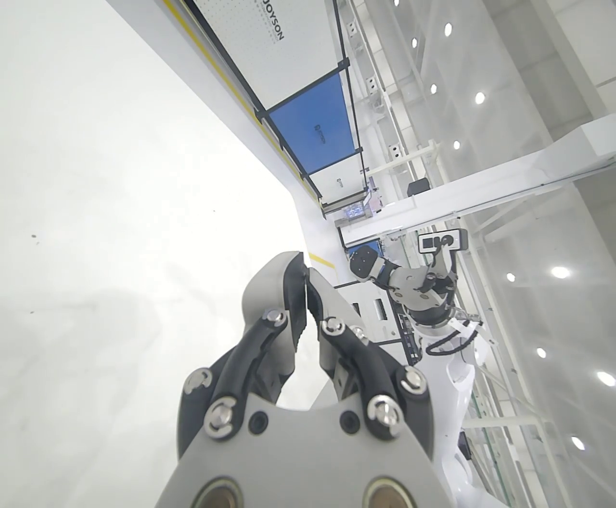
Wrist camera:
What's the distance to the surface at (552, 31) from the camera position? About 2.234 metres
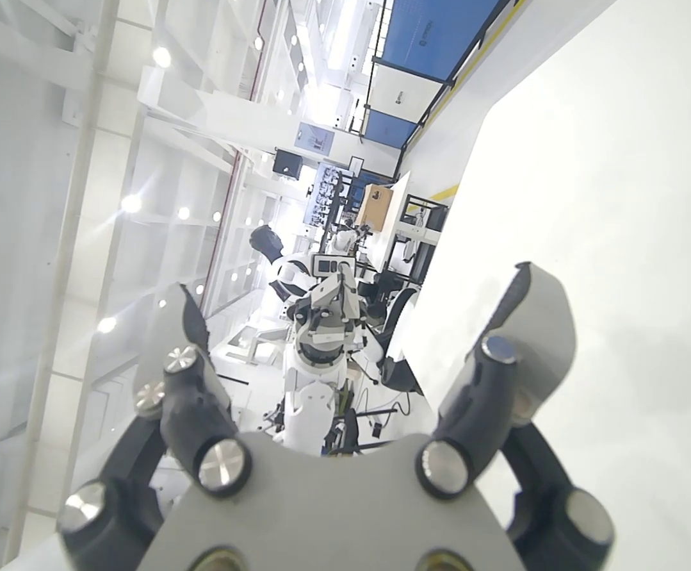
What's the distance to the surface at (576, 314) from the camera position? About 0.255 metres
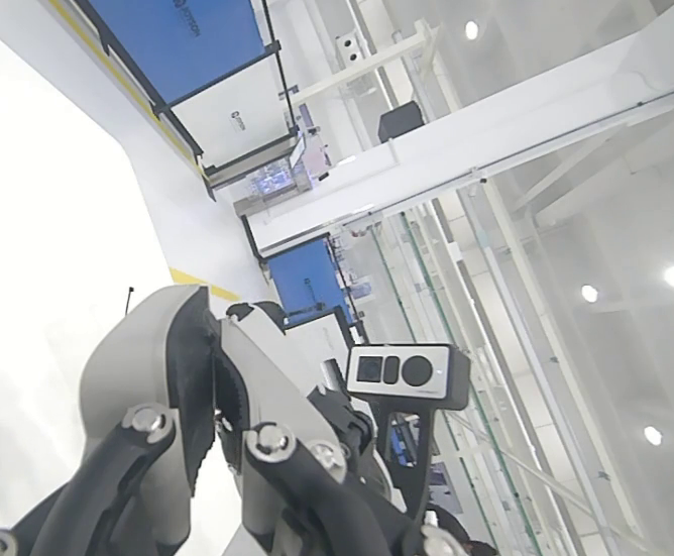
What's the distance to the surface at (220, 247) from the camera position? About 2.665 metres
